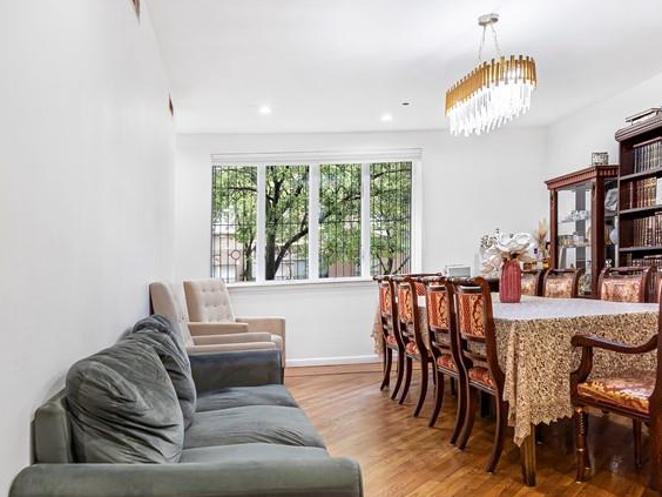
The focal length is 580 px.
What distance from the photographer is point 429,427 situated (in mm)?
3809

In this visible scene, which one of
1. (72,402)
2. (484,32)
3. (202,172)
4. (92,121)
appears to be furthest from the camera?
(202,172)

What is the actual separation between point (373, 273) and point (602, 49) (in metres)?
3.49

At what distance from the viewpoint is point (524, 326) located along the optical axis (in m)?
2.79

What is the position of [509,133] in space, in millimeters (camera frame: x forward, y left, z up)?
(6980, -2129, 1385)

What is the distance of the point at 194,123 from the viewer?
628 centimetres

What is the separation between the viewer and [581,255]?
5905 mm

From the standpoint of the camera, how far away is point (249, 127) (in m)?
6.56

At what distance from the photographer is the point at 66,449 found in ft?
4.66

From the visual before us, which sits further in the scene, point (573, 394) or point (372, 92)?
point (372, 92)

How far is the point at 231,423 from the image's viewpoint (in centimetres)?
216

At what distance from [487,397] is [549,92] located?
2973 millimetres

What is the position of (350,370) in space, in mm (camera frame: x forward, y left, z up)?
(6230, -193, -1301)

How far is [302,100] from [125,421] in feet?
14.9

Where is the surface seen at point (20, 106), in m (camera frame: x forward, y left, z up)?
(1.30, 0.73, 0.33)

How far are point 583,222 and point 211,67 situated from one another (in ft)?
12.5

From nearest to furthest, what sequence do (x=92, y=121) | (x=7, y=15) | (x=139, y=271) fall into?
(x=7, y=15) → (x=92, y=121) → (x=139, y=271)

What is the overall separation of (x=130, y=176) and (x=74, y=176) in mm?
1059

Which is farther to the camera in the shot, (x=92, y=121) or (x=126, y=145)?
(x=126, y=145)

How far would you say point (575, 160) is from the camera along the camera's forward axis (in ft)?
20.9

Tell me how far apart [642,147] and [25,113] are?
505 cm

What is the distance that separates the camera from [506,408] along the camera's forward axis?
124 inches

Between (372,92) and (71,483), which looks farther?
(372,92)
